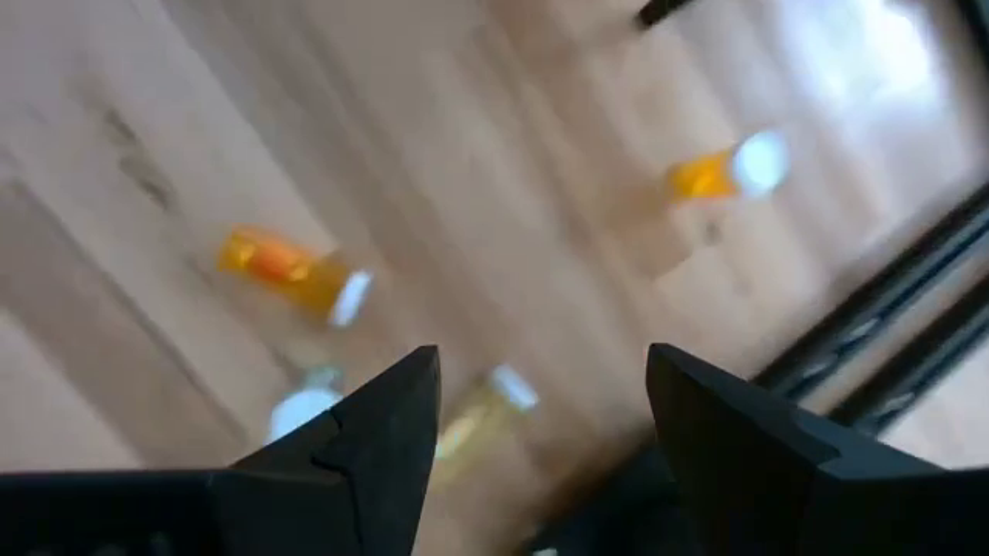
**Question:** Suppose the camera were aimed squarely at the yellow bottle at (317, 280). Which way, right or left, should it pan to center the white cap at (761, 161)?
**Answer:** right

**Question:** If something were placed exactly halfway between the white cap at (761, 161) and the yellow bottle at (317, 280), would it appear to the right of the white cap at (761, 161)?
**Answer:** no

